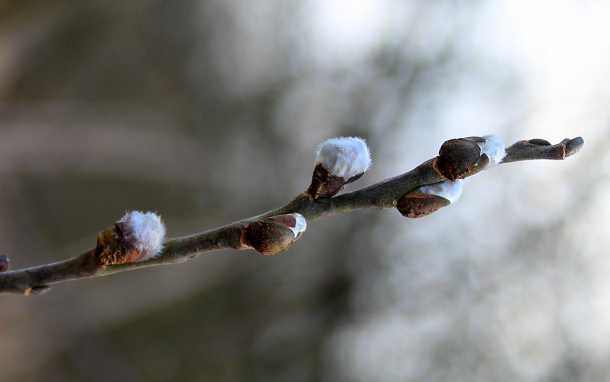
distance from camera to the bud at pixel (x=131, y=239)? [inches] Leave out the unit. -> 3.1
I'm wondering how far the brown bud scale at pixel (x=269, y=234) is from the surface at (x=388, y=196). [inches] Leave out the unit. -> 0.7
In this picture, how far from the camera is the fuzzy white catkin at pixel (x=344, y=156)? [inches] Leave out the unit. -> 3.2
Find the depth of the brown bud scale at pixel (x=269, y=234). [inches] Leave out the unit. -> 2.9
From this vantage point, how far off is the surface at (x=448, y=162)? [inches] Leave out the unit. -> 3.0
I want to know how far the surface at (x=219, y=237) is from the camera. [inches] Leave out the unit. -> 3.2
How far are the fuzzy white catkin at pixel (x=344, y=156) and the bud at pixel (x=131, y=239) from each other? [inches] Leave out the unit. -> 1.3
